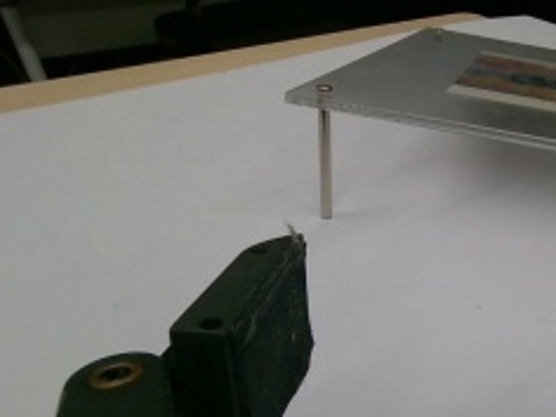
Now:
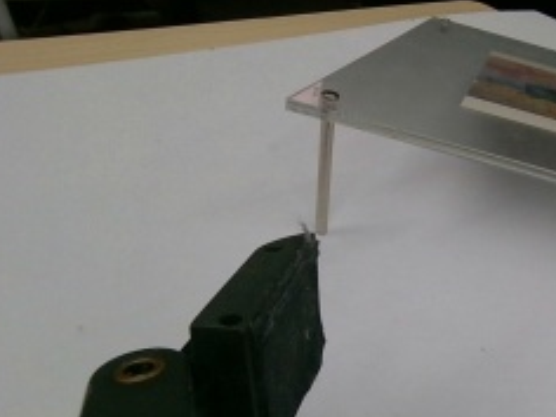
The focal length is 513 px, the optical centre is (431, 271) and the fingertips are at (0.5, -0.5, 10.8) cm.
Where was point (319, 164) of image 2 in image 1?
[320, 152]
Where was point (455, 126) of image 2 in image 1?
[444, 107]
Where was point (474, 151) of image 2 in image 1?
[462, 126]
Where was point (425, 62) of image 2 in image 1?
[417, 61]
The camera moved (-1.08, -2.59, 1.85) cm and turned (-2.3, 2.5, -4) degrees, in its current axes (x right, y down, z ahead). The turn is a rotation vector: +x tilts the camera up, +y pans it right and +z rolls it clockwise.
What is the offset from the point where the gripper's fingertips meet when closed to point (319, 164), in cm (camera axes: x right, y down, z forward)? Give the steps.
In image 1: (320, 152)
Lens distortion: small
With the camera's turn undone = (320, 152) rotated by (2.3, -2.5, 4) degrees = (305, 120)
Shift in y = 120 - 164 = -44 px
Pixels from centre = 120 - 271 = -151 px
Depth = (focal length × move down - pixels from centre × move ahead) / shift = (513 × (-2.59) - (-151) × 1.85) / (-44) = (-1328.67 - (-279.35)) / (-44) = -1049.32 / (-44) = 23.8 cm
Right of the camera = (x - centre x) × depth / focal length = (319 - 431) × 23.8 / 513 = -5.2 cm
Down from the camera = (y - centre y) × depth / focal length = (164 - 271) × 23.8 / 513 = -5.0 cm
Offset = (right, down, depth) - fingertips = (-5.2, -5.0, 23.8) - (0.5, -0.5, 10.8) = (-5.7, -4.5, 13.0) cm
Would the fingertips close on that exact spot? no
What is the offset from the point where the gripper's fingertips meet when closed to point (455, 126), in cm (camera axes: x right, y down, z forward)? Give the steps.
In image 1: (444, 107)
Lens distortion: small
With the camera's turn undone = (444, 107) rotated by (2.3, -2.5, 4) degrees = (434, 85)
Shift in y = 85 - 126 = -41 px
Pixels from centre = 85 - 271 = -186 px
Depth = (focal length × move down - pixels from centre × move ahead) / shift = (513 × (-2.59) - (-186) × 1.85) / (-41) = (-1328.67 - (-344.1)) / (-41) = -984.57 / (-41) = 24.0 cm
Right of the camera = (x - centre x) × depth / focal length = (455 - 431) × 24.0 / 513 = 1.1 cm
Down from the camera = (y - centre y) × depth / focal length = (126 - 271) × 24.0 / 513 = -6.8 cm
Offset = (right, down, depth) - fingertips = (1.1, -6.8, 24.0) - (0.5, -0.5, 10.8) = (0.6, -6.3, 13.2) cm
Would the fingertips close on that exact spot? no
